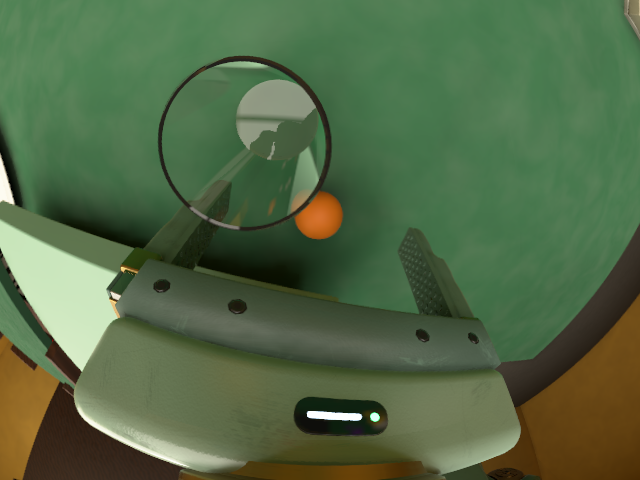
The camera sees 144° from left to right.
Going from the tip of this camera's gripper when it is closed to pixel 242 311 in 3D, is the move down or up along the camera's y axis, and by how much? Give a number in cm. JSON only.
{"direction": "down", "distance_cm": 2.9}

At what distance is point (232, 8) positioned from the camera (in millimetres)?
110

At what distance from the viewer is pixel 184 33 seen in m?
0.117

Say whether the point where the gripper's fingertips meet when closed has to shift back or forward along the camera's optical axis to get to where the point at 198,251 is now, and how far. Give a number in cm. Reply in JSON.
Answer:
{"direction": "back", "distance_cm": 4.4}

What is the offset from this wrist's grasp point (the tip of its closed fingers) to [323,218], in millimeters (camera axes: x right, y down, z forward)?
(2, -1, 10)

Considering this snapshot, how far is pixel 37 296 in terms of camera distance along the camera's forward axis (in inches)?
6.50

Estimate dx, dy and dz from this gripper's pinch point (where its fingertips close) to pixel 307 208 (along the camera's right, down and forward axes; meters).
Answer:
(-0.008, -0.008, 0.012)

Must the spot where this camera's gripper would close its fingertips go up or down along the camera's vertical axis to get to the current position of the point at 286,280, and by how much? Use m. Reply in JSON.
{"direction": "down", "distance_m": 0.051}

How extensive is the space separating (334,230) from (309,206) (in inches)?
0.95

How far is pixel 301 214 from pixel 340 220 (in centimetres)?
2.7

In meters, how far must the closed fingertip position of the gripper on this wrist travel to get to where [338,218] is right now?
0.021

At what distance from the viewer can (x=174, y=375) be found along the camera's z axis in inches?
1.51

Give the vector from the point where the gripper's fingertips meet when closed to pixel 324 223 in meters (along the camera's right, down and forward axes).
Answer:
(0.003, 0.002, 0.012)

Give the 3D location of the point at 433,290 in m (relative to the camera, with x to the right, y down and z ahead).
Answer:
(0.054, 0.024, 0.113)

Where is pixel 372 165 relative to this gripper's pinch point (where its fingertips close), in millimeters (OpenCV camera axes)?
(38, -41, 22)

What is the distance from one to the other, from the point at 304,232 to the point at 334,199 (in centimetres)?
3.0

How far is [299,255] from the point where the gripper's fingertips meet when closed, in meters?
0.074

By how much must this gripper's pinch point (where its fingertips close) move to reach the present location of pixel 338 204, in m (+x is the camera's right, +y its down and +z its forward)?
(0.013, -0.011, 0.019)

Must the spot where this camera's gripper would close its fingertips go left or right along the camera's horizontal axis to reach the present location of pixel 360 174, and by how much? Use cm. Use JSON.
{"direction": "right", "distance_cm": 2.9}

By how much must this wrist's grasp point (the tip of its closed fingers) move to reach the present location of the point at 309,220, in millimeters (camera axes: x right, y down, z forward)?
(-7, 0, 12)
